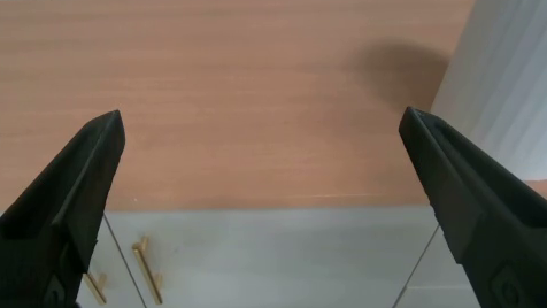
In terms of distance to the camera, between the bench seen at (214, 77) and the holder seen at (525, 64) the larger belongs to the bench.
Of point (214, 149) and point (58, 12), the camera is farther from point (58, 12).
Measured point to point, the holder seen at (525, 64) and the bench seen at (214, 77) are 37 cm apart.
